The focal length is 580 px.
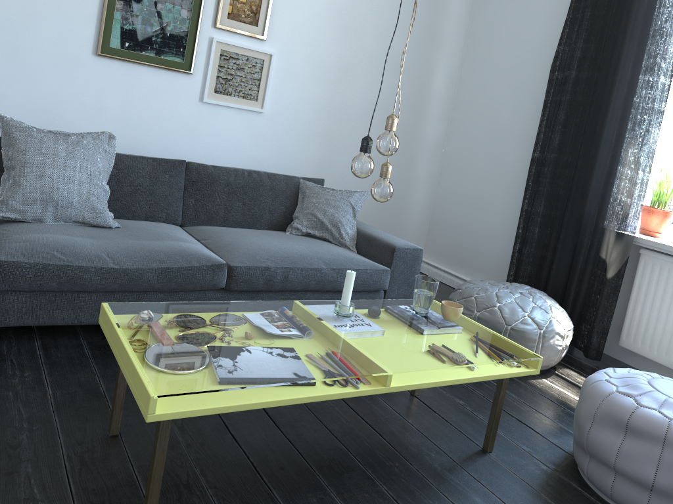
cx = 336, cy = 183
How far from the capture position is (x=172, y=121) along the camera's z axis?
358 cm

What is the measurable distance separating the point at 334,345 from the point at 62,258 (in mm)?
9057

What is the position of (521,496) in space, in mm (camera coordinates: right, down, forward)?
(607, 1029, 1897)

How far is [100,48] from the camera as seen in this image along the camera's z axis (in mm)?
3264

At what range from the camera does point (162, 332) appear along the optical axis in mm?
10800

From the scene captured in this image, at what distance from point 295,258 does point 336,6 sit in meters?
1.96

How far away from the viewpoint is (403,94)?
4473 mm

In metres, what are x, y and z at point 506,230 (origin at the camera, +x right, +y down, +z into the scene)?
(1.22, 0.34, 4.17)

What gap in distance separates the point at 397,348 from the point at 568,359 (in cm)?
761

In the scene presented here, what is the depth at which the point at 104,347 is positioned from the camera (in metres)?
2.39

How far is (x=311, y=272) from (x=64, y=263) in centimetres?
113

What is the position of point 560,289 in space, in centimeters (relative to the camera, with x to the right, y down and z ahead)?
(140, 67, 362)

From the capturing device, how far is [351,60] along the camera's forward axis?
4168 millimetres

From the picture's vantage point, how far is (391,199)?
15.1 feet

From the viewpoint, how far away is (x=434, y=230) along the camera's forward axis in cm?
479

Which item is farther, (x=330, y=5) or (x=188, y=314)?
(x=188, y=314)

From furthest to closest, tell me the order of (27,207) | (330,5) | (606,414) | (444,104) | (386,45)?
(444,104) → (386,45) → (330,5) → (27,207) → (606,414)

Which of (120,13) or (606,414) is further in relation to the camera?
(120,13)

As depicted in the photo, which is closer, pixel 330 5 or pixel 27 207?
pixel 27 207

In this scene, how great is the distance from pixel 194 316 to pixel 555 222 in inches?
348

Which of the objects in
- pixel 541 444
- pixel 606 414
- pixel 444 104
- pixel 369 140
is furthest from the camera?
pixel 444 104

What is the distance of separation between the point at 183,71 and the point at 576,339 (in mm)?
2892

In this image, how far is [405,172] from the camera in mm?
4623
